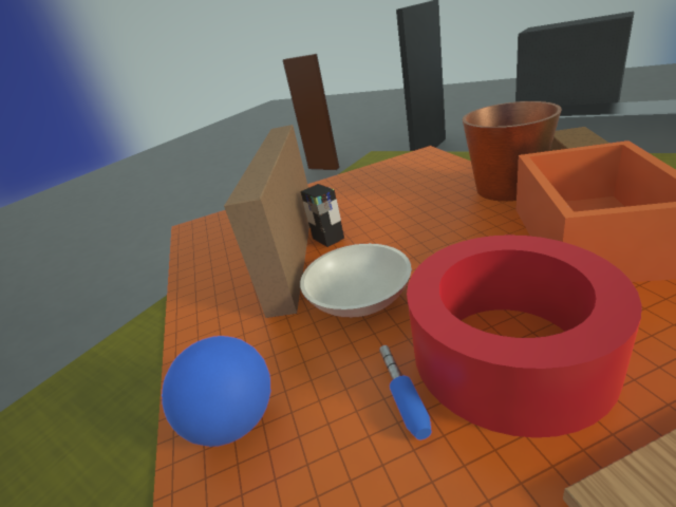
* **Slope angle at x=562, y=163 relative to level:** 90°
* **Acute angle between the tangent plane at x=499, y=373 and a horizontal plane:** 90°
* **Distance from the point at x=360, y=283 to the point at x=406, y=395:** 12.1 cm
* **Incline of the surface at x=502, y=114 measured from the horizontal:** 80°
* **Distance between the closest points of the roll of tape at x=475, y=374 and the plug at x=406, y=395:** 0.8 cm
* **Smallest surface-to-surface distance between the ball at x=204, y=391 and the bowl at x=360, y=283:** 5.6 cm
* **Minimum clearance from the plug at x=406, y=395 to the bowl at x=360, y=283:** 2.7 cm
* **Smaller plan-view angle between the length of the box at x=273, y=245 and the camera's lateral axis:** 90°
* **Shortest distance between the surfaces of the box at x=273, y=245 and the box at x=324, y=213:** 0.5 cm
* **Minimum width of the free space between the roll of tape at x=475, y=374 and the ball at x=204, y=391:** 8.4 cm
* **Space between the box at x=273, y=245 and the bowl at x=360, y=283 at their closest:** 0.8 cm
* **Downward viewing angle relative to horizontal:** 30°
